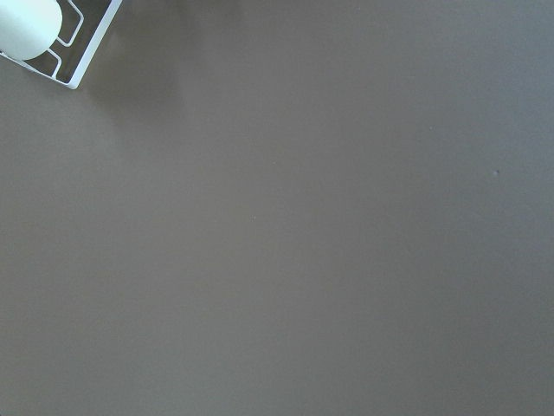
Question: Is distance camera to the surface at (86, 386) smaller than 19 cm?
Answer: no

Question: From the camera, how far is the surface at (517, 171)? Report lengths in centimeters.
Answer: 41.3 cm

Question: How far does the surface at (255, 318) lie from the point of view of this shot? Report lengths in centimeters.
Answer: 42.5 cm

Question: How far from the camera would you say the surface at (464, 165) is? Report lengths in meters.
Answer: 0.418 m

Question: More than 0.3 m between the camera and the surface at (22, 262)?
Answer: yes

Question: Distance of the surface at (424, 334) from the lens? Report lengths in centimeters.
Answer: 40.2 cm

